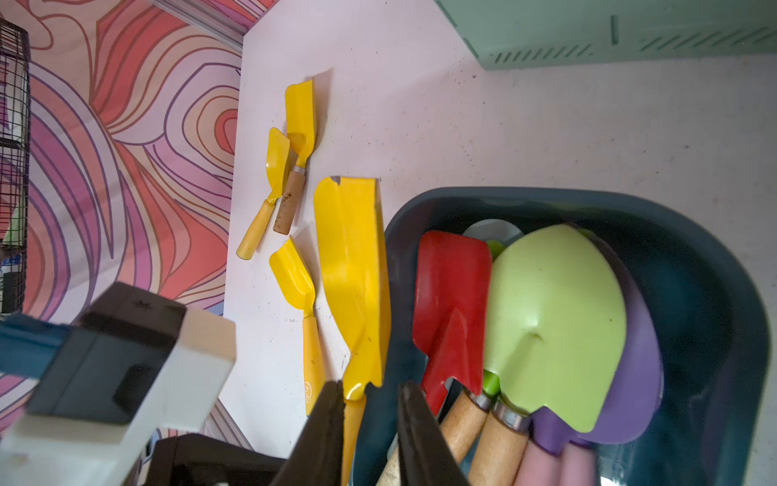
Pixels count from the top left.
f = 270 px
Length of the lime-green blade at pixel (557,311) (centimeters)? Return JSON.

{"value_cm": 9.7}

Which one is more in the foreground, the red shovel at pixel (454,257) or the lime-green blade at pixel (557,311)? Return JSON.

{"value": "lime-green blade"}

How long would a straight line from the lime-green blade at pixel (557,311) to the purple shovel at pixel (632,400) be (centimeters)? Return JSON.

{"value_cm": 4.8}

